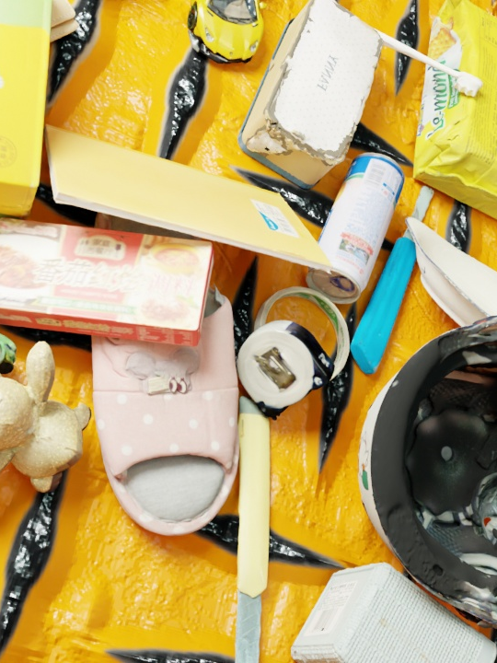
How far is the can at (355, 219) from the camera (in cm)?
74.5
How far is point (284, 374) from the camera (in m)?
0.642
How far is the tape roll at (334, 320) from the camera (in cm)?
70.8
